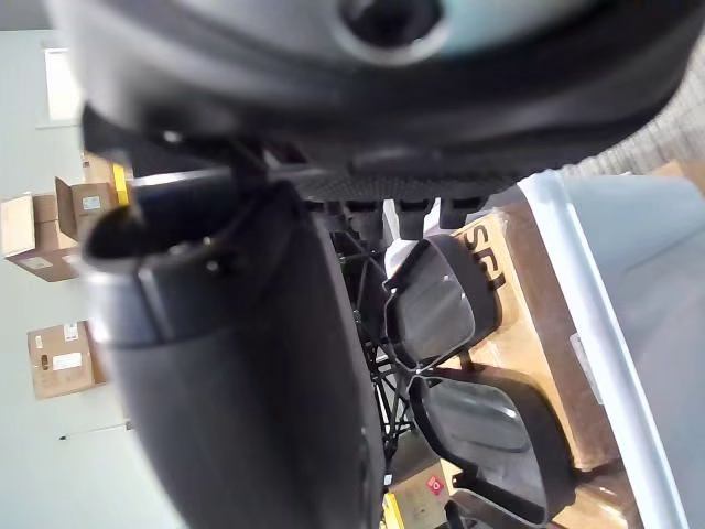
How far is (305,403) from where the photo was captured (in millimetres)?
62

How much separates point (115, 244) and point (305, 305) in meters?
0.032

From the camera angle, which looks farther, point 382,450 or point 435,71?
point 382,450

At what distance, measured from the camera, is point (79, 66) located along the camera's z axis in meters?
0.049

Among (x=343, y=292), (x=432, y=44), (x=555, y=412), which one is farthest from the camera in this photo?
(x=555, y=412)

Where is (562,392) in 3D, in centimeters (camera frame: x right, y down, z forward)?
(19.8, 11.9, 32.6)

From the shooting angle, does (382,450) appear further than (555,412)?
No

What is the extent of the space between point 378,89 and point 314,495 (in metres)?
0.074

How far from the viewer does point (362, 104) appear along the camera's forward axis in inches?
1.93

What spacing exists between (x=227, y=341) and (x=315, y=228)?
1.07 inches

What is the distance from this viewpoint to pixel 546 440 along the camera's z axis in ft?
1.082

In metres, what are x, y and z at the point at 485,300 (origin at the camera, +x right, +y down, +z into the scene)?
(0.139, 0.033, 0.369)

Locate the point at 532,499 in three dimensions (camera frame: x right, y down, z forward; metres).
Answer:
(0.186, 0.246, 0.359)

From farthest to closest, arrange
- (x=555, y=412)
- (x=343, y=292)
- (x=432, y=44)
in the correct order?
(x=555, y=412), (x=343, y=292), (x=432, y=44)

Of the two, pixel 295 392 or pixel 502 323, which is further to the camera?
pixel 502 323

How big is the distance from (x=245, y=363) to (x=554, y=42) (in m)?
0.064

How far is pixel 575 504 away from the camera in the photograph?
1.125 feet

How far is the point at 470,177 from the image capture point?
67 mm

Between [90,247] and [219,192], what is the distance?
2.1cm

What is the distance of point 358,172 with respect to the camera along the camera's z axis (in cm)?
6.3

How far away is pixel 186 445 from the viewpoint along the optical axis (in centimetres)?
5.1

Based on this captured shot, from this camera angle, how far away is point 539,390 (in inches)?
13.28

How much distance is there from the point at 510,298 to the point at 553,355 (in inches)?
2.62
